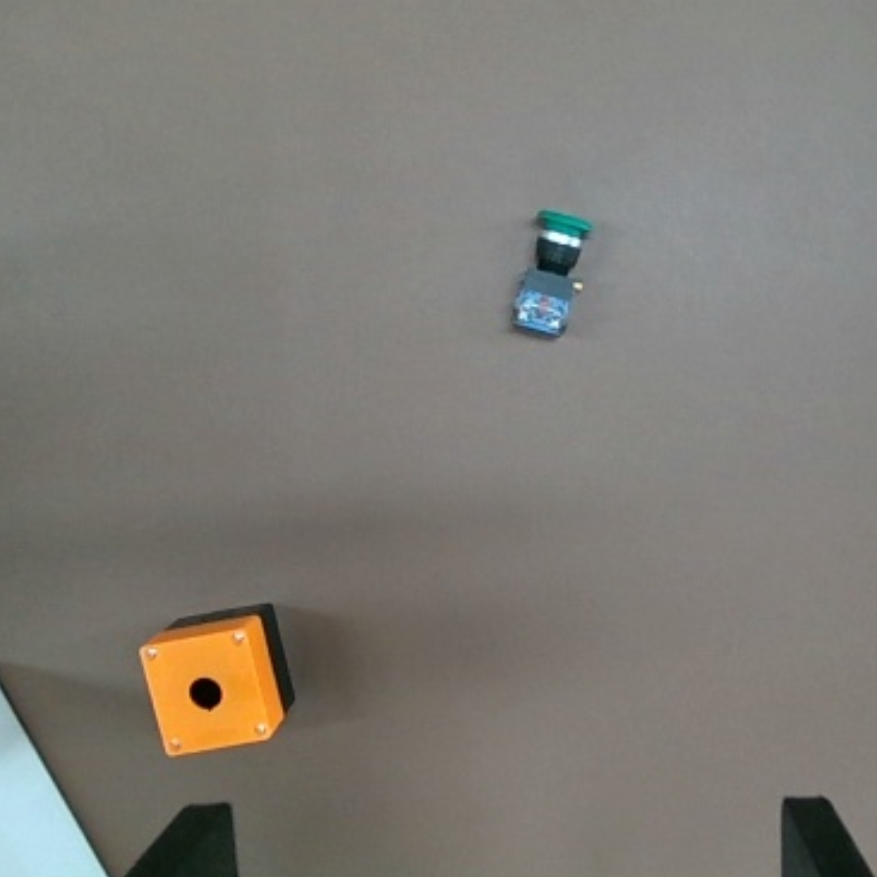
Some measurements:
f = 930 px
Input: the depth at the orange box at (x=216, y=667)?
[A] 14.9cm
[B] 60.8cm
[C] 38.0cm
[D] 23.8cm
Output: [B] 60.8cm
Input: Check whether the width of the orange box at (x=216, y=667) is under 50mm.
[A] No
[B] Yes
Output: [A] No
